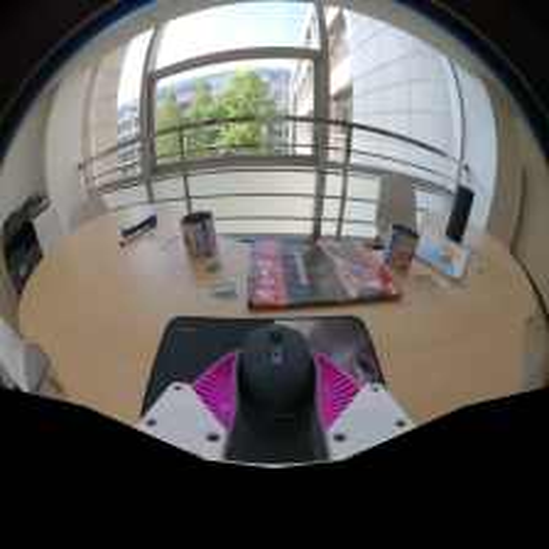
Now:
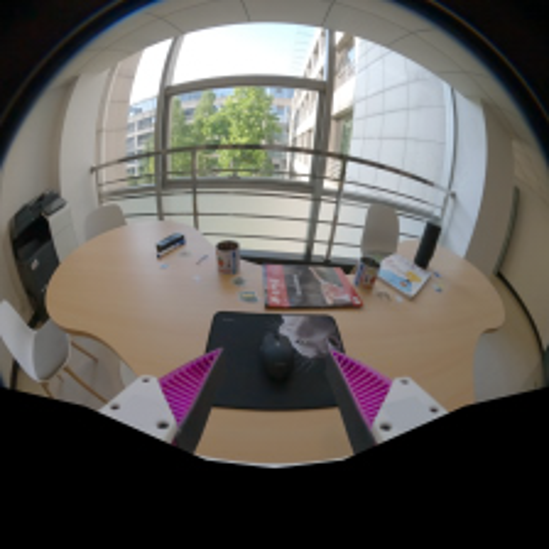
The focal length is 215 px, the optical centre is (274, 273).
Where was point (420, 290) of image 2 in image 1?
[463, 270]
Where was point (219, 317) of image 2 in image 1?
[174, 326]
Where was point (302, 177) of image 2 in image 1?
[304, 149]
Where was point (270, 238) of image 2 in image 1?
[273, 219]
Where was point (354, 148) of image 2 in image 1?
[358, 116]
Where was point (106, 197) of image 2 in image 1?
[96, 192]
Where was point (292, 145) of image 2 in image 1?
[291, 116]
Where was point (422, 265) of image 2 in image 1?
[456, 239]
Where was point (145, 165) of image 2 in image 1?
[132, 153]
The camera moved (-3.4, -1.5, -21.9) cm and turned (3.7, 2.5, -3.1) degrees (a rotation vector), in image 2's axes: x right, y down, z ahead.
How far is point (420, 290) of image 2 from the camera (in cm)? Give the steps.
Match in image 1: (463, 270)
Lens distortion: too large to triangulate
Depth by eye ≈ 66.1 cm
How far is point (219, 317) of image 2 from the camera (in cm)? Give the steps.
Match in image 1: (174, 326)
Lens distortion: too large to triangulate
Depth by eye ≈ 50.0 cm
